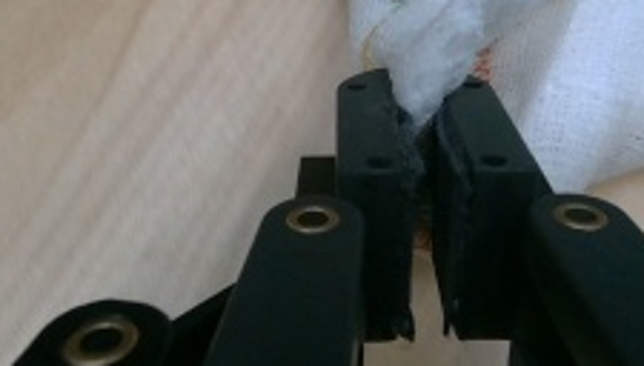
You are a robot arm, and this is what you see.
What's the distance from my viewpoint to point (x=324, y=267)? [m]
0.068 metres
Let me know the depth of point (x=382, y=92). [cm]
10.1 centimetres
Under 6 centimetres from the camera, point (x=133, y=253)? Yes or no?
No
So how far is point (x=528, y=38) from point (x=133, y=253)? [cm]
8.6 centimetres
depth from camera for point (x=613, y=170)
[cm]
11.0 centimetres
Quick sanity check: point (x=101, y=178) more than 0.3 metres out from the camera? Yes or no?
No
